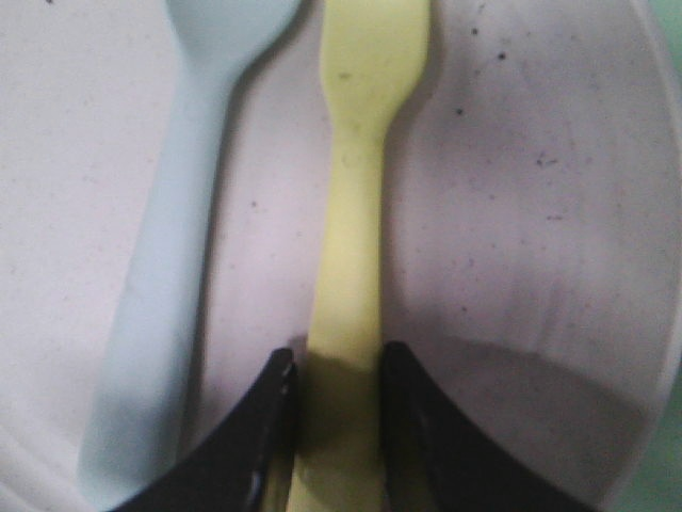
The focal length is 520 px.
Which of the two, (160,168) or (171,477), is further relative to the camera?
(160,168)

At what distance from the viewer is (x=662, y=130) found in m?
0.103

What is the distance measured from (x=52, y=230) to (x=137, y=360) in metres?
0.037

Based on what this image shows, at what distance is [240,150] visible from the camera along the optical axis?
11.9 centimetres

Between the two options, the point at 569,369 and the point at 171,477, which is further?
the point at 569,369

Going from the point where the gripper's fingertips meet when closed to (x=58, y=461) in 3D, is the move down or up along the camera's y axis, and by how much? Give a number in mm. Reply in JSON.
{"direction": "down", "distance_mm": 18}

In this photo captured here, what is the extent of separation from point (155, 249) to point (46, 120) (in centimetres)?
4.0

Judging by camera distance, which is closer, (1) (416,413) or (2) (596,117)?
(1) (416,413)

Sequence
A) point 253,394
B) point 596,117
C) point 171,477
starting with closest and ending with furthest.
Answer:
point 171,477 → point 253,394 → point 596,117

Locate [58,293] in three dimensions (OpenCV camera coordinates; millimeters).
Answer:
(-65, 12, 124)

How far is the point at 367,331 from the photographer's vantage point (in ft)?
0.353

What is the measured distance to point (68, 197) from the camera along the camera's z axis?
124 millimetres

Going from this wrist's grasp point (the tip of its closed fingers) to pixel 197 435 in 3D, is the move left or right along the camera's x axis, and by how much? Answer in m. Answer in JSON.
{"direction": "left", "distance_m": 0.035}

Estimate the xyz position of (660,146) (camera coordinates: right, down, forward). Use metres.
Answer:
(0.063, -0.019, 0.104)

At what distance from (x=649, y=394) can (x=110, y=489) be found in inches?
4.49

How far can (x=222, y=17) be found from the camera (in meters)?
0.116

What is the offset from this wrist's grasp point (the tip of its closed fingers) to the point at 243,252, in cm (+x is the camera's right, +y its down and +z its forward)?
(-2.5, -3.0, 0.4)

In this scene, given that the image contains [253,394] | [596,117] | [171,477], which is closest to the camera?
[171,477]

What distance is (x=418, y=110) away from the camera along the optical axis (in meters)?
0.119

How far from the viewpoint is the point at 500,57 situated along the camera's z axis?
0.396ft

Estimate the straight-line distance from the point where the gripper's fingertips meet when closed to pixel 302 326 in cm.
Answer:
1.8

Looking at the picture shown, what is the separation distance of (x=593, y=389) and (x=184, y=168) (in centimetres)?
10.1

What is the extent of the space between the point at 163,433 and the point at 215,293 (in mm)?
32

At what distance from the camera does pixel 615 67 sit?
4.21 inches

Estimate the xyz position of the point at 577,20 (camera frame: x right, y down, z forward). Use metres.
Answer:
(0.050, -0.046, 0.110)

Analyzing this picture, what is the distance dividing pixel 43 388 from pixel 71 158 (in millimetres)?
54

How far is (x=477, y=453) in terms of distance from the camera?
0.073 metres
